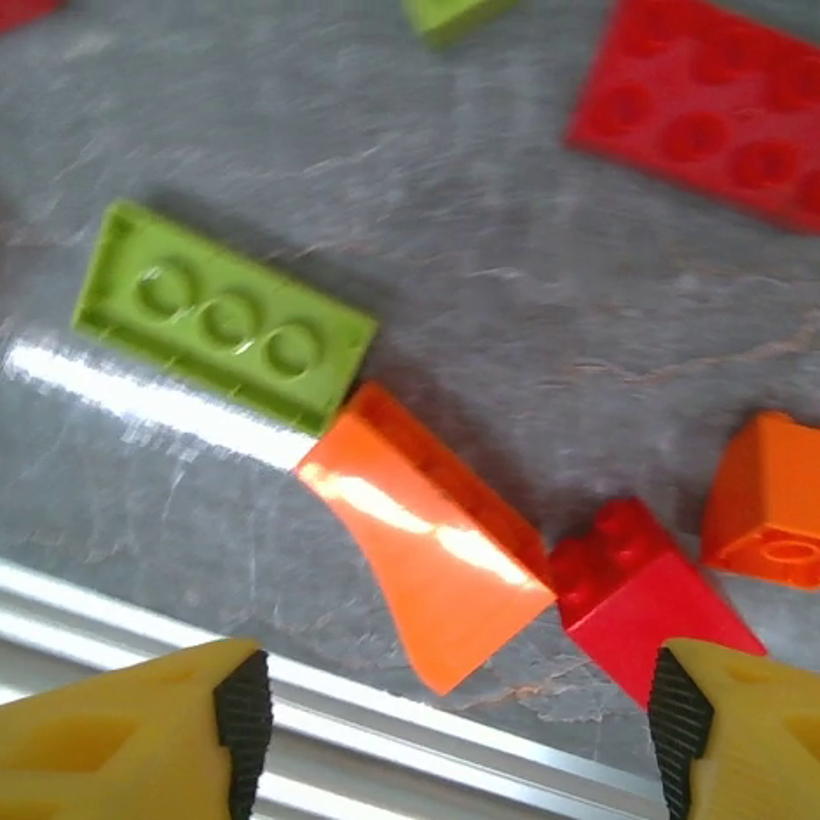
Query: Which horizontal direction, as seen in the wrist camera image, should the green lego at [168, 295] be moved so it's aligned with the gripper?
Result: Right
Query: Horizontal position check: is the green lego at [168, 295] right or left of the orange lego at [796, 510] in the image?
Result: Left
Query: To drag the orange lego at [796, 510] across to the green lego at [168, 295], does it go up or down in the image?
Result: Up
